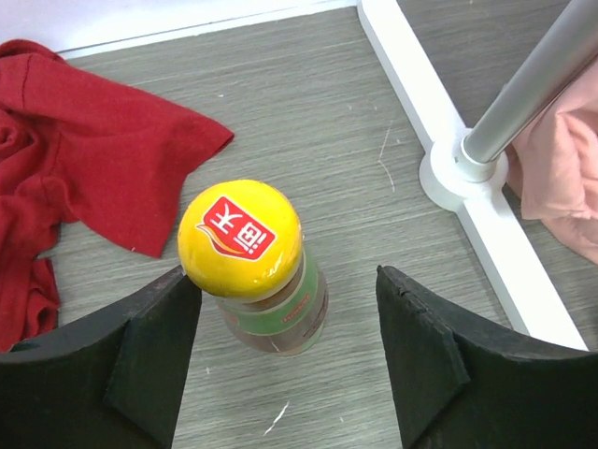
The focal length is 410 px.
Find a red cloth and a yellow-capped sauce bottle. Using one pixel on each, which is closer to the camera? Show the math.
Red cloth: at (67, 149), depth ≈ 31.6 cm
Yellow-capped sauce bottle: at (249, 262), depth ≈ 10.1 cm
Depths: 10.1 < 31.6
Closer: yellow-capped sauce bottle
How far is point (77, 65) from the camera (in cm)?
35.9
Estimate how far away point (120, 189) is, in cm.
29.2
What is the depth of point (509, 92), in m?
0.21
